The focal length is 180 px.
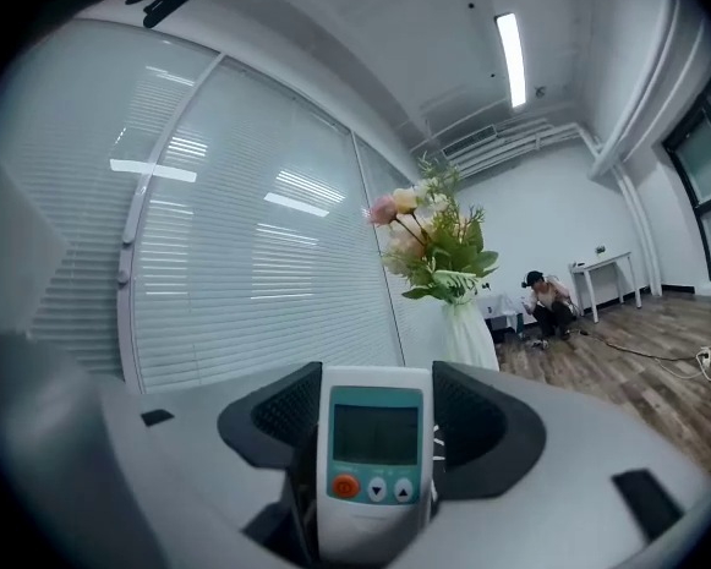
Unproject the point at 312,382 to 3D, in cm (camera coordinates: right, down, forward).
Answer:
(-2.2, 4.8, 8.6)

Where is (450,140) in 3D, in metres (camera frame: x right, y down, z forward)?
(1.500, -2.330, 2.253)

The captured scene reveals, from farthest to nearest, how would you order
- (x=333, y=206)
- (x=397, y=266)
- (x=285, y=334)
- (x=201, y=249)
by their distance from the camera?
1. (x=333, y=206)
2. (x=285, y=334)
3. (x=201, y=249)
4. (x=397, y=266)

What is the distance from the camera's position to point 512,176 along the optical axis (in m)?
2.01

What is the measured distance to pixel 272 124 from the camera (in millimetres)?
701

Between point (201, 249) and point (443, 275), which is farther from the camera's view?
point (201, 249)

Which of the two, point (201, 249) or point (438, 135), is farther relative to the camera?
point (438, 135)

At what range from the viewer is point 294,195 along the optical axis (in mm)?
737

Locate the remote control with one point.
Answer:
(371, 485)

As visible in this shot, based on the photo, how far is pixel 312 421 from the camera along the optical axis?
0.274 ft

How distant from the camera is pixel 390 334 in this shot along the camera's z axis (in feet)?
3.31

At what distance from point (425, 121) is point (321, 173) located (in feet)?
7.83

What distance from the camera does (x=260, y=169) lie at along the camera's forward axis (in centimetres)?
62.9

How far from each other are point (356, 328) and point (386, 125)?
2.70m

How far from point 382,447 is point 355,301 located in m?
0.80

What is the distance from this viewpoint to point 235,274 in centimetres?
51.6

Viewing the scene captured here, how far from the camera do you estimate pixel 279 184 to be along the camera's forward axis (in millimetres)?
689

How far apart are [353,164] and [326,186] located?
0.43 metres
